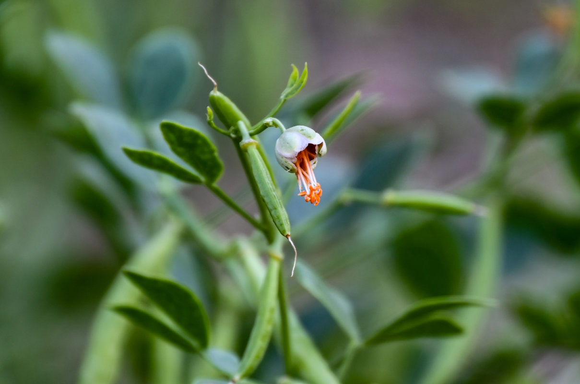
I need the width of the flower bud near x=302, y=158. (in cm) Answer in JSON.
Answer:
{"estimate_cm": 1.1}
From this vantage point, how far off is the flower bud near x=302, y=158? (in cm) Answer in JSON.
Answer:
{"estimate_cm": 20.8}
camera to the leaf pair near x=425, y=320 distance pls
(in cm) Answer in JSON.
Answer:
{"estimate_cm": 24.3}
